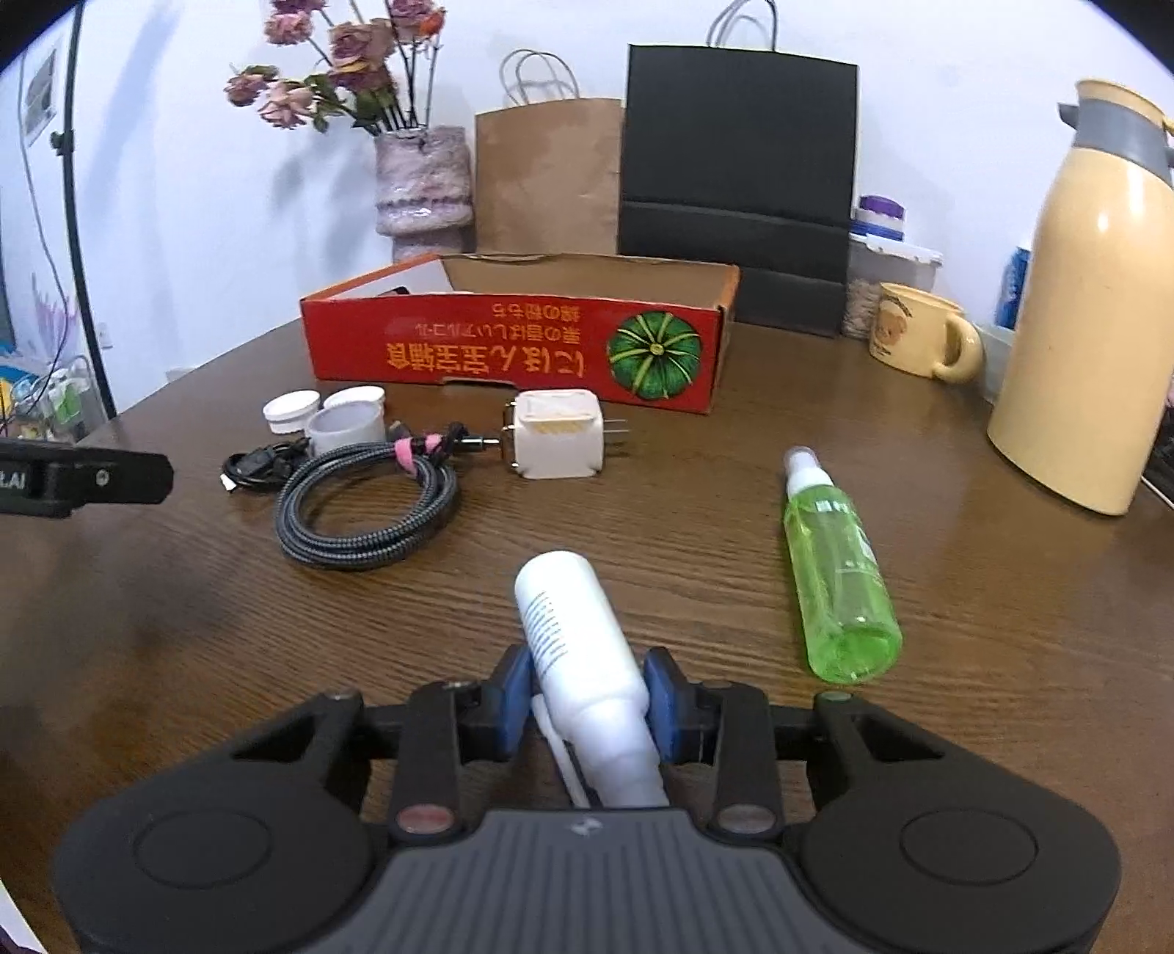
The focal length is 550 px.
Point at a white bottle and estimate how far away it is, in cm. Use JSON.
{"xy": [588, 677], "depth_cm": 12.8}
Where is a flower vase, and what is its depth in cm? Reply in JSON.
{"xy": [422, 166], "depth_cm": 55.4}
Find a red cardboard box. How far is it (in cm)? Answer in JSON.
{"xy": [629, 329], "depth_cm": 32.2}
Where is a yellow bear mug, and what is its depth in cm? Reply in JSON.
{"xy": [923, 336], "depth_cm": 43.6}
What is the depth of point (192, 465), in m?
0.298
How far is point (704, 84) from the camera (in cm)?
42.8
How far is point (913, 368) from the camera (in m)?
0.457
